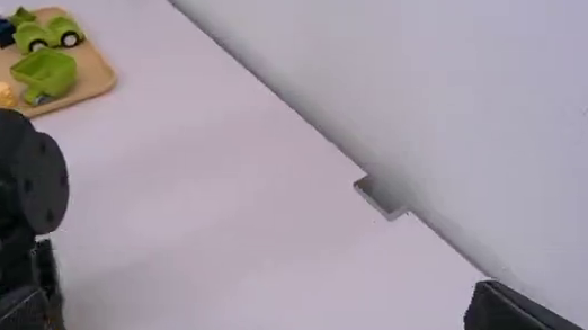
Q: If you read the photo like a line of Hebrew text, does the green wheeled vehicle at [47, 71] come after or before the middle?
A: after
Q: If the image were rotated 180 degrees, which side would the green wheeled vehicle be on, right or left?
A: right
